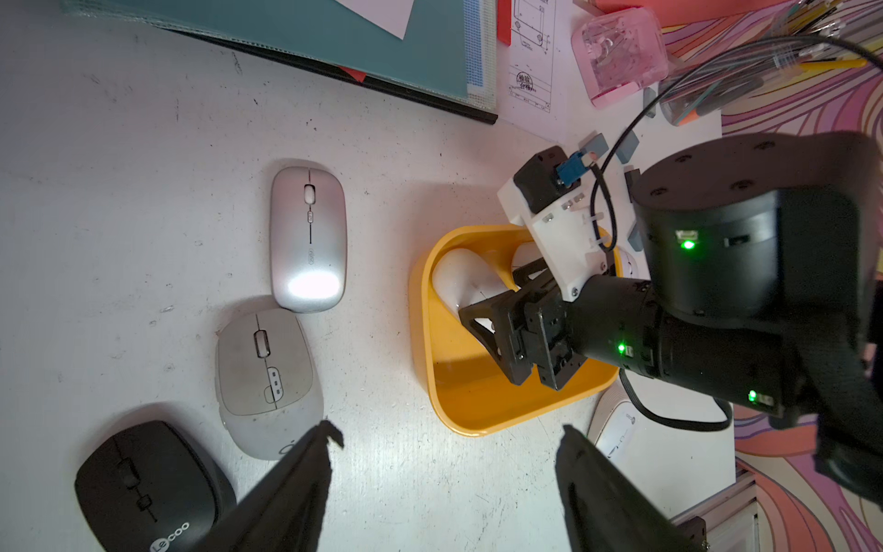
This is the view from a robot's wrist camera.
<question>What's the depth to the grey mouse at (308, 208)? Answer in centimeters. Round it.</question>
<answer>24 cm.</answer>
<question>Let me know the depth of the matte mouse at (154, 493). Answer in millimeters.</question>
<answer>192 mm.</answer>
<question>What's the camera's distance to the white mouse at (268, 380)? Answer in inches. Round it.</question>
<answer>8 in.</answer>
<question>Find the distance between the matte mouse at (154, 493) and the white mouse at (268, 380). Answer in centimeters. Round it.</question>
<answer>9 cm.</answer>
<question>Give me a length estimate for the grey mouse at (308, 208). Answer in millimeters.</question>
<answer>109 mm.</answer>
